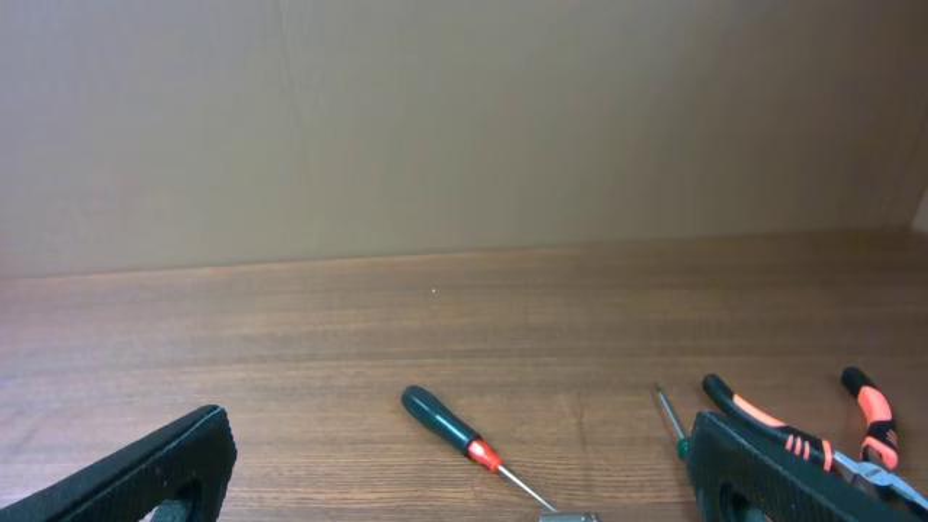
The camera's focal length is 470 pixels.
Does moving the pliers seen at (864, 473) a short way to the left in the image take it farther from the black-and-red screwdriver seen at (427, 408)?
no

To crop the black-and-red screwdriver seen at (427, 408) out of this picture while leaving the pliers seen at (864, 473) in, which edge, left or right, should the crop come from?
left

